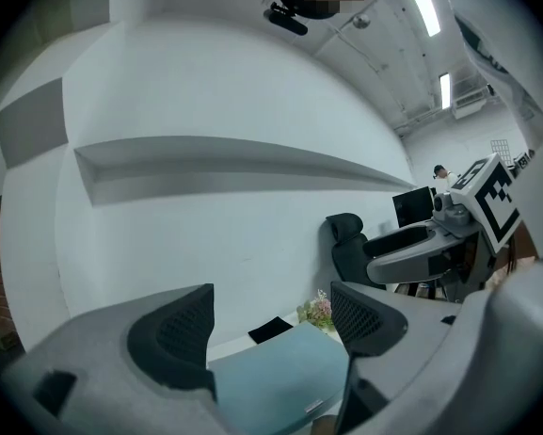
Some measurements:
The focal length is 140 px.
what depth is the point at (243, 166) at
(in cm) Leave out the unit.
63.2
what depth is the point at (327, 258) at
(in cm) Leave out the unit.
81.3
what depth is the point at (326, 282) at
(in cm) Leave out the unit.
78.3
what depth is the point at (217, 139) at
(in cm) Leave out the unit.
46.1
what depth is the point at (288, 89) at
(in cm) Leave out the unit.
65.5
